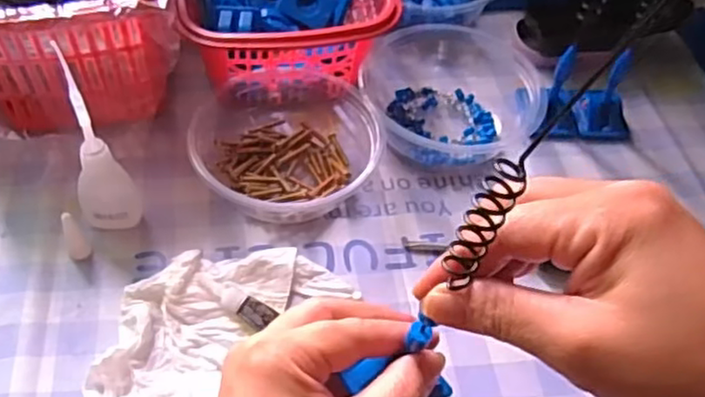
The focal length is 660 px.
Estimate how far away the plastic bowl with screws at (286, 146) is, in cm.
42.6
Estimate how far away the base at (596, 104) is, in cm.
44.2
